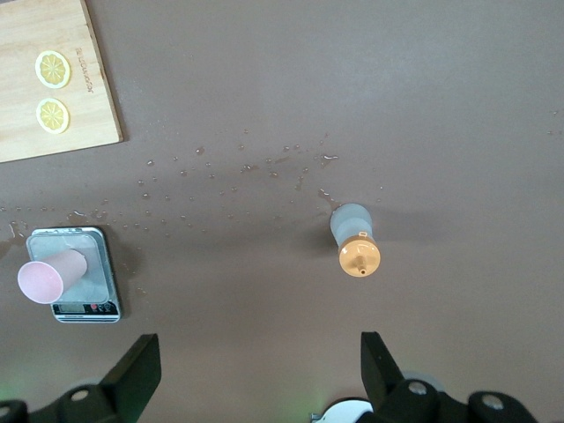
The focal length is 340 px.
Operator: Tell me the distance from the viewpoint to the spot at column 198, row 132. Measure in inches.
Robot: 22.9
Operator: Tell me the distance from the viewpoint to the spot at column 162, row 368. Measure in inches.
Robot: 28.9
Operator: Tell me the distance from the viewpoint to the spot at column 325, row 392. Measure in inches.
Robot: 27.8
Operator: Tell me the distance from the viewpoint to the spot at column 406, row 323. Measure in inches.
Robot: 25.2
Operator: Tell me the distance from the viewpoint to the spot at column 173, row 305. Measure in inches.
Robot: 27.0
